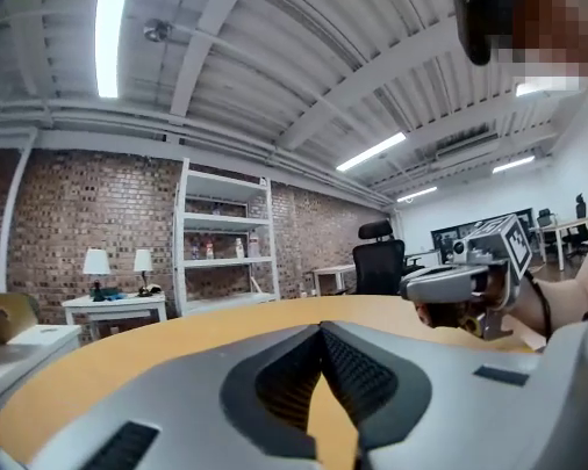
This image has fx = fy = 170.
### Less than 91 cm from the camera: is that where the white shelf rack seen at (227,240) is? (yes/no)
no

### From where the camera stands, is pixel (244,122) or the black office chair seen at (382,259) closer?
the black office chair seen at (382,259)

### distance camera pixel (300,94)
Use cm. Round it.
185 cm

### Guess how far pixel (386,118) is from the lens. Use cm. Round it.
217 cm

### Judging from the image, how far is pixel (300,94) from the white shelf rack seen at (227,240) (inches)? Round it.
82 in

